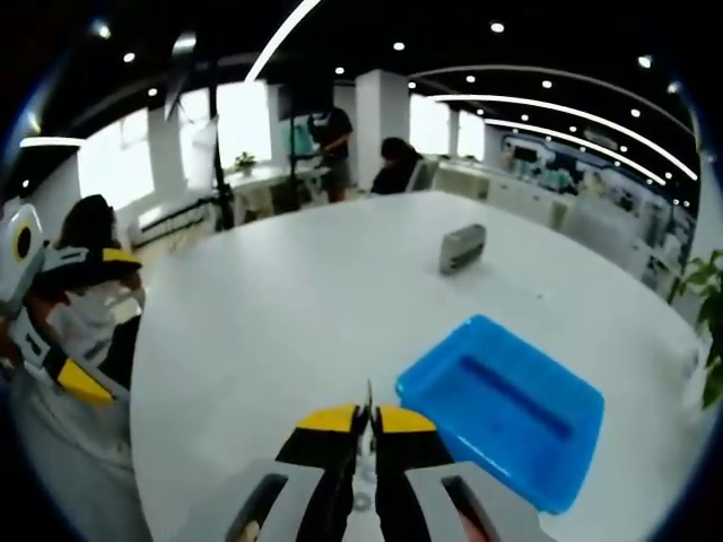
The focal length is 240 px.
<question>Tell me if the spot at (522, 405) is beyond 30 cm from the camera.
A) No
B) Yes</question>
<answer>A)</answer>
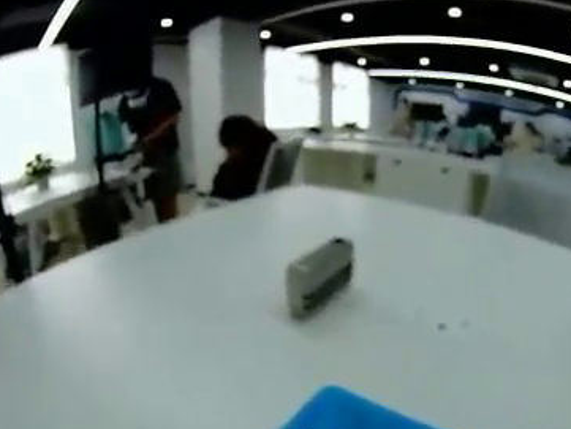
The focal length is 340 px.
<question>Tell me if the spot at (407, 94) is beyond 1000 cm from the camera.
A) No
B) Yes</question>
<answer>A)</answer>
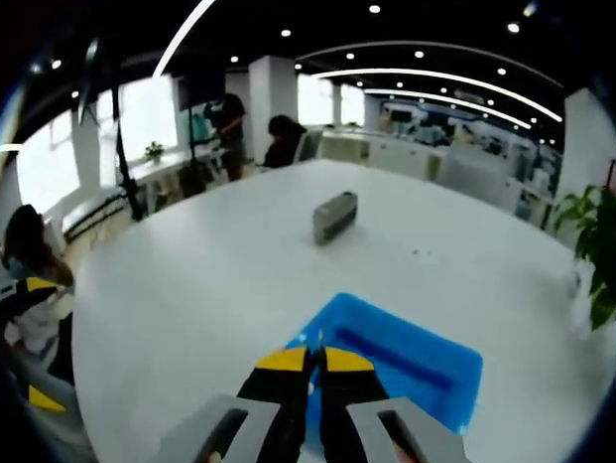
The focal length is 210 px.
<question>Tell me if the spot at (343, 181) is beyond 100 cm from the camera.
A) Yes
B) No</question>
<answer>B)</answer>
